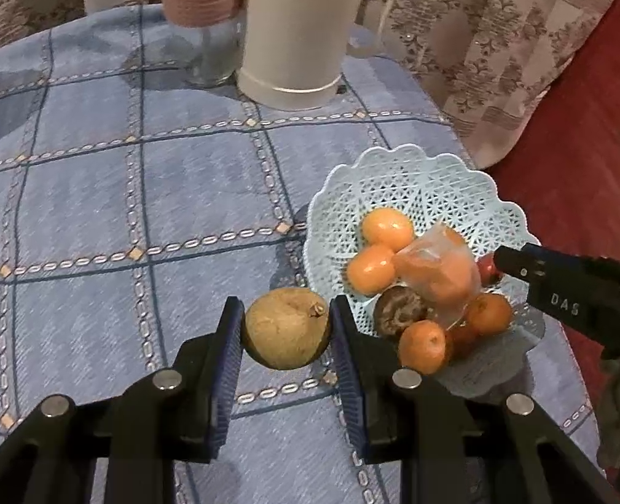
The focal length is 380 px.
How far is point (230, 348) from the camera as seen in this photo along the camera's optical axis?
3.99 inches

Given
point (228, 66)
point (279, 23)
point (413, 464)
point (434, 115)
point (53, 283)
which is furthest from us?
point (434, 115)

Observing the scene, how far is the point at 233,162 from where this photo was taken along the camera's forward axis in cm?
34.2

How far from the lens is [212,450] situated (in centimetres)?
7.1

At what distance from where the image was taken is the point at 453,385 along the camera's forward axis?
0.811 ft

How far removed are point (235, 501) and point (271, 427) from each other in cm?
6.2

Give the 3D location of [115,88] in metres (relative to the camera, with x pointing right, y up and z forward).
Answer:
(-0.226, 0.187, 0.368)

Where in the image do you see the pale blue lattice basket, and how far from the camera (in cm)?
(413,164), 33.2 cm

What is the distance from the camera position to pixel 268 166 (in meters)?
0.347

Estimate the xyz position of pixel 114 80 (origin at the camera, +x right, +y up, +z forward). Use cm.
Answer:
(-23.3, 20.1, 37.3)

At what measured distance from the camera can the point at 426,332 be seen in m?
0.253

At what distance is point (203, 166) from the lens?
0.335 meters

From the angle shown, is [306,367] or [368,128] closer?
[306,367]

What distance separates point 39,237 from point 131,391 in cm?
27.9

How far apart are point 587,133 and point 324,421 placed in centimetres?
101.6

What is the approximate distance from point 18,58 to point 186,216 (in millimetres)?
355

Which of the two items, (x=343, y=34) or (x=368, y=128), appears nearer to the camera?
(x=343, y=34)

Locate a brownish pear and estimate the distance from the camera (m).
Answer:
(287, 337), 0.113 m

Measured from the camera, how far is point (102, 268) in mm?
276

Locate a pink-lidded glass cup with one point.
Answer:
(204,1)
